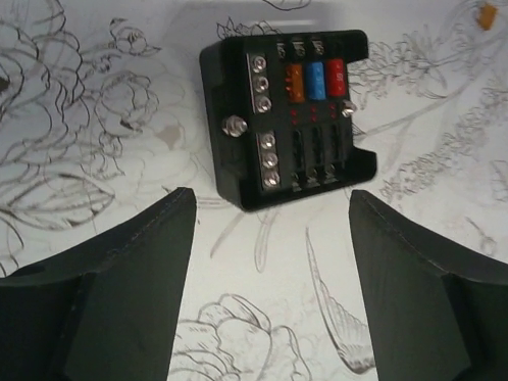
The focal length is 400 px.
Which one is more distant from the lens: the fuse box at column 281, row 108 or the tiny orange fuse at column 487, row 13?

the tiny orange fuse

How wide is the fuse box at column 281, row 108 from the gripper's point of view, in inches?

approximately 3.3 inches

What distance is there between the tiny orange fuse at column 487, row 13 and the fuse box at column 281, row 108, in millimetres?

approximately 214 millimetres

